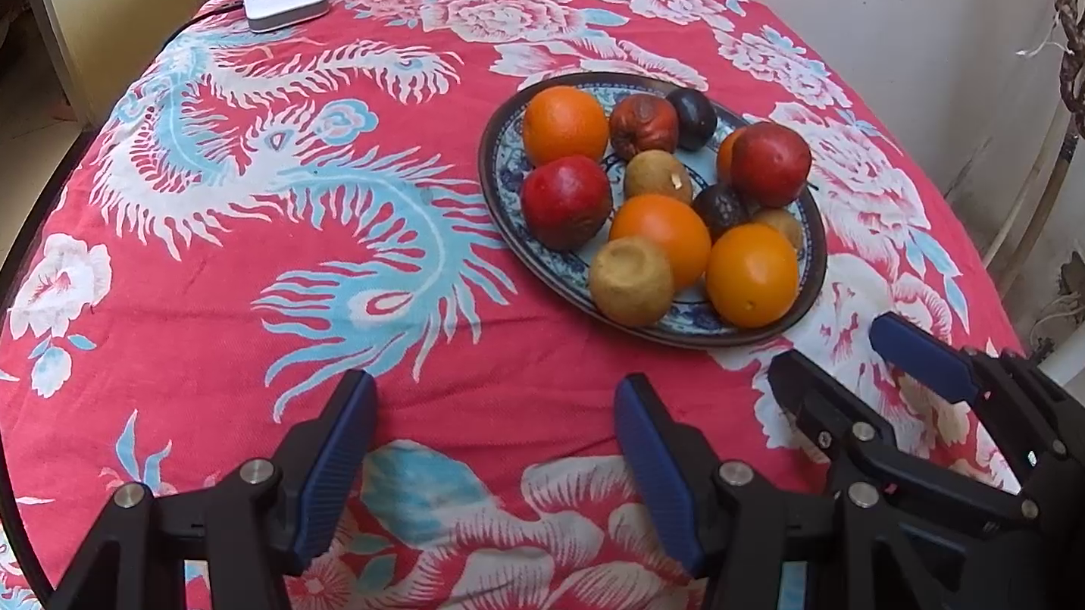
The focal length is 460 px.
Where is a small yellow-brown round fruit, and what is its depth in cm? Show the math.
Position in the image: (632, 273)
Opposite edges: (631, 237), (631, 326)
Span in the image = 326 - 237 = 89 px
Real span ≈ 2.4 cm
Distance from the camera = focal length · real span / span in the image = 460 · 2.4 / 89 = 12.4 cm
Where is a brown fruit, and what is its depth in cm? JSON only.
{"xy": [645, 123], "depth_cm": 16.9}
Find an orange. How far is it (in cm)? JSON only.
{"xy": [754, 263], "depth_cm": 12.5}
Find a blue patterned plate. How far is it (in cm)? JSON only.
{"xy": [691, 324], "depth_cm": 13.9}
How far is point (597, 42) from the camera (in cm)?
27.1
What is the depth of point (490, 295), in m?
0.15
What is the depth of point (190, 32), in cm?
26.6
